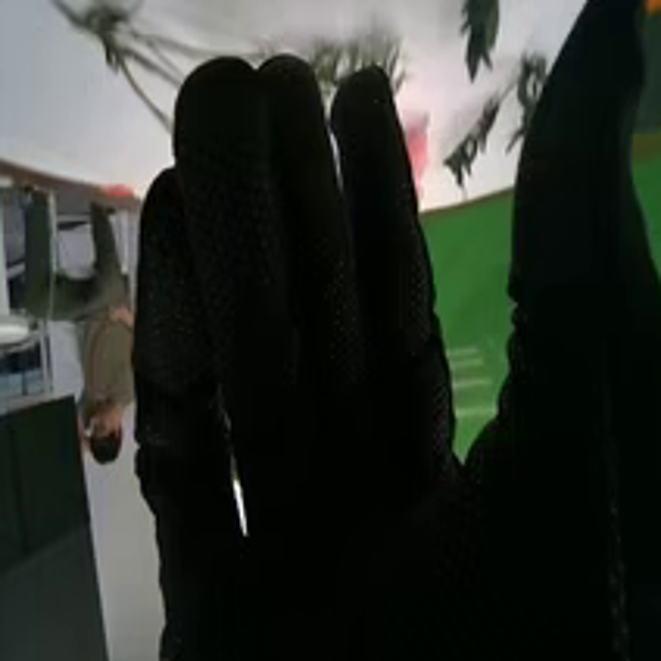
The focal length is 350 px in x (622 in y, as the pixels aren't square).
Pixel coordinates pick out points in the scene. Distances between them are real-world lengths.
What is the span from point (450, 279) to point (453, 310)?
6.7 centimetres

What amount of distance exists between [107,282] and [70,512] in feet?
6.174

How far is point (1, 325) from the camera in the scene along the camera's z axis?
60.5 cm

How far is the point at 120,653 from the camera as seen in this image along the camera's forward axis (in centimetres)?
284.5

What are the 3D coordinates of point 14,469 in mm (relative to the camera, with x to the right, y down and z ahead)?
(-559, 138, 628)

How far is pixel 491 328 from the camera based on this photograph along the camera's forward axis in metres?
1.292

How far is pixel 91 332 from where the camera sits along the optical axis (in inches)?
94.17

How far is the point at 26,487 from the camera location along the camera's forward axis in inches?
25.19

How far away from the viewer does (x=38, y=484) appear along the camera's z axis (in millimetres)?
659

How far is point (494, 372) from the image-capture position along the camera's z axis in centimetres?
129.4

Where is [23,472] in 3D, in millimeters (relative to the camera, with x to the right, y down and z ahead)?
(-553, 144, 639)

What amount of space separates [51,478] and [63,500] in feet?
0.113

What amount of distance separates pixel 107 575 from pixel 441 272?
9.767 ft

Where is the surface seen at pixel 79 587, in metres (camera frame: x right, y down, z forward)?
(-0.505, 0.291, 0.712)

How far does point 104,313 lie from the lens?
234.1cm

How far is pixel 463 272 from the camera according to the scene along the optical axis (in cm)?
130.1

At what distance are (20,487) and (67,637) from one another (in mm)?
189
